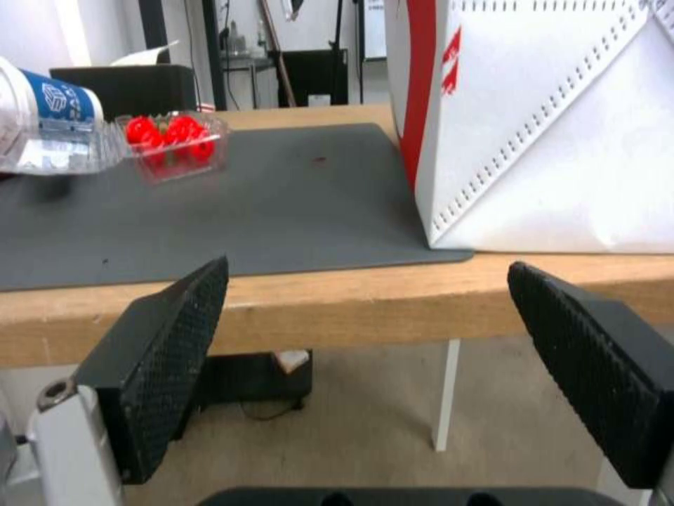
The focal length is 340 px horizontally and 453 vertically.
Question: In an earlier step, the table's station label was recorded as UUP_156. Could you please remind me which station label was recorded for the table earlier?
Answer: The station label recorded for the table was UUP_156.

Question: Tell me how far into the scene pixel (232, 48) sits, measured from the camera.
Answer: 70.4 inches.

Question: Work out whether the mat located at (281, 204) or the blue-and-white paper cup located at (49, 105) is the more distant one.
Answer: The blue-and-white paper cup.

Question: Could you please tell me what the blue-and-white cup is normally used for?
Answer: It is normally used for holding a drink.

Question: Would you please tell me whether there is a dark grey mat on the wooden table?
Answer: Yes, a dark grey mat is lying on the wooden table.

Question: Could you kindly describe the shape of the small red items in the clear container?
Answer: Small and roundish

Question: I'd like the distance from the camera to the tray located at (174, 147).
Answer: 11.9 inches.

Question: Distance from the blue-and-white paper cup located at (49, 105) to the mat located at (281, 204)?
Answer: 14.3 inches.

